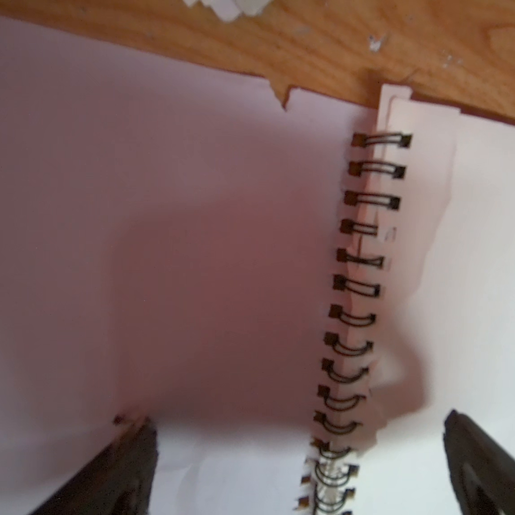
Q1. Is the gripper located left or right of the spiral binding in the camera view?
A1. Left.

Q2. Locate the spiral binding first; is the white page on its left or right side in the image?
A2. Left.

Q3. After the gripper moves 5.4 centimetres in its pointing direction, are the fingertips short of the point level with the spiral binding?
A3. No.

